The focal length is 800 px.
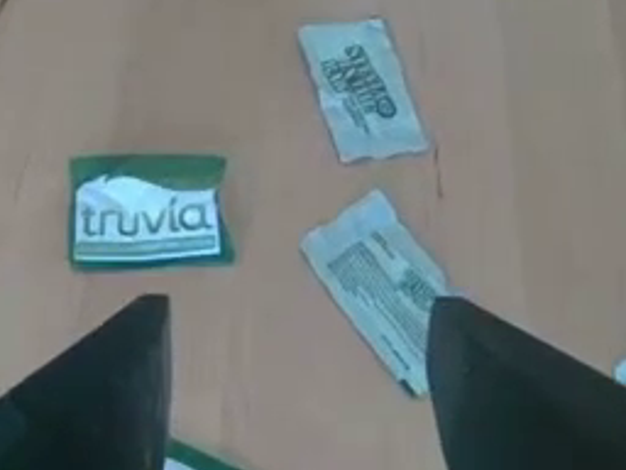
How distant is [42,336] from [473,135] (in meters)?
0.165

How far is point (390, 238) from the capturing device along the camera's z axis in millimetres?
266

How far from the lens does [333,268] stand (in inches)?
10.19

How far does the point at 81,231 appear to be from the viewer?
0.809 feet

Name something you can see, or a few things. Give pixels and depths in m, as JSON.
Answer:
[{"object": "dark green Truvia packet", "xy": [150, 216], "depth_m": 0.252}]

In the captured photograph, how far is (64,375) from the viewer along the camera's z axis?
77mm

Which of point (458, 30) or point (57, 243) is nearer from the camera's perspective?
point (57, 243)

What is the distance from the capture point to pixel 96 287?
0.790 feet

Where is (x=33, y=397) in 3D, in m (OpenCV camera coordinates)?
(-0.026, 0.015, 0.071)

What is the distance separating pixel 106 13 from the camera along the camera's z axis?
29.1cm

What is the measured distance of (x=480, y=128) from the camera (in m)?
0.296

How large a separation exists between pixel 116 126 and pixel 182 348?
0.084 meters

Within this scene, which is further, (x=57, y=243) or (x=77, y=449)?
(x=57, y=243)

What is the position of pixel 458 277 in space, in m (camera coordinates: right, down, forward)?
(0.046, 0.014, 0.265)

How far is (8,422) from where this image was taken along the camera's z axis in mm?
66

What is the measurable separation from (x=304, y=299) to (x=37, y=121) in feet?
0.360

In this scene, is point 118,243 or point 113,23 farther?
point 113,23

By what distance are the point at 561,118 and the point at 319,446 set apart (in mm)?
154
